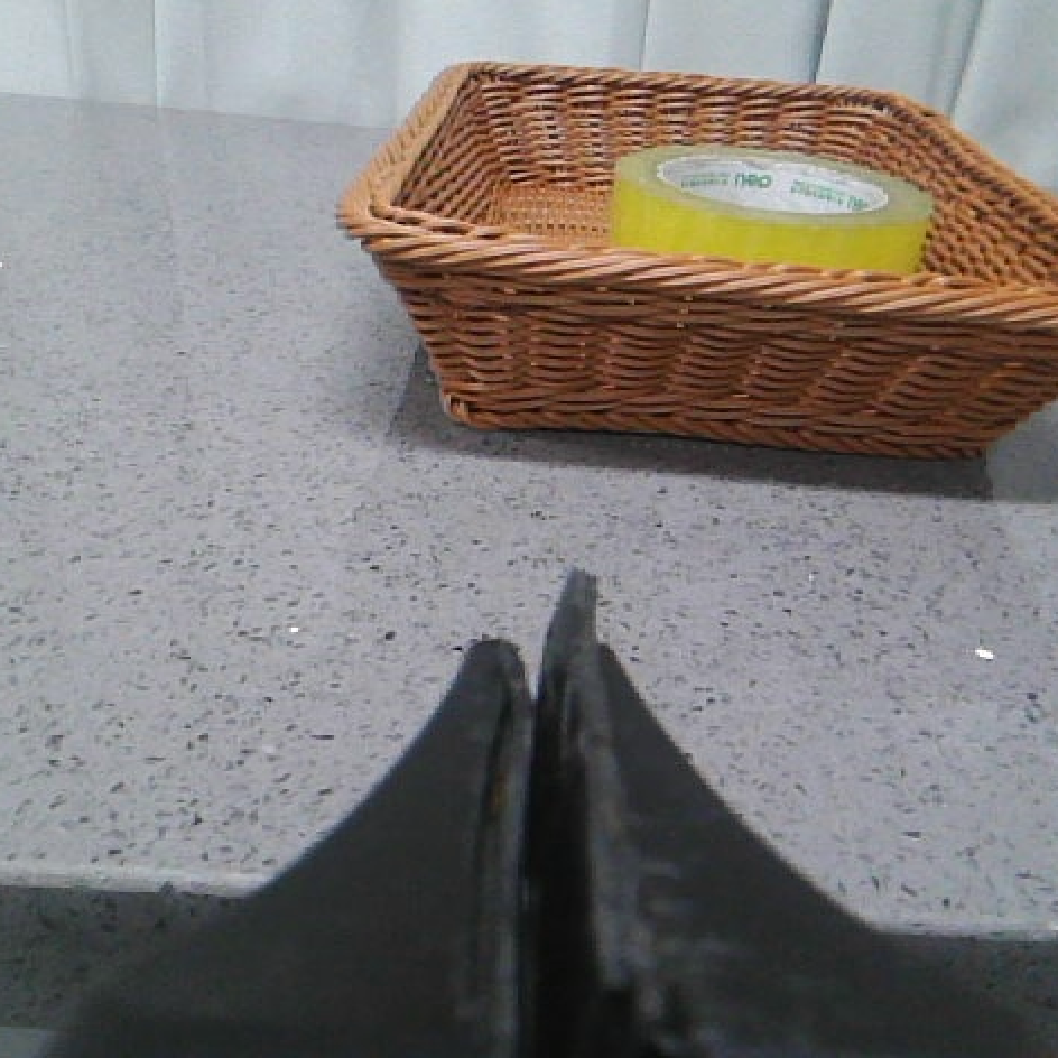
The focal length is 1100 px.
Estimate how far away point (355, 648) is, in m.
0.24
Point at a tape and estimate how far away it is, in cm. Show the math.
Position in the image: (875, 223)
Endpoints: (615, 191), (930, 223)
Size in pixels = √((930 − 615)² + (223 − 191)²) = 317 px
Real size ≈ 10.3 cm
Depth = focal length × real size ÷ size in pixels = 1100 × 10.3 ÷ 317 = 35.7 cm
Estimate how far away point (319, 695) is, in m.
0.23
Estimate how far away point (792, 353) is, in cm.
30.4
